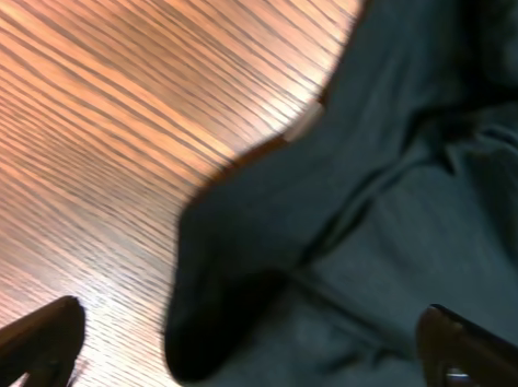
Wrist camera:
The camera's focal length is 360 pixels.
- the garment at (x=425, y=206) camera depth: 19.9 cm
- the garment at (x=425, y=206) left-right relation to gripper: right
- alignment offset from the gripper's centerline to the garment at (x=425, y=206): right 9.7 cm; down 2.3 cm
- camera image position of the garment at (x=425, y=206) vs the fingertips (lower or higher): higher
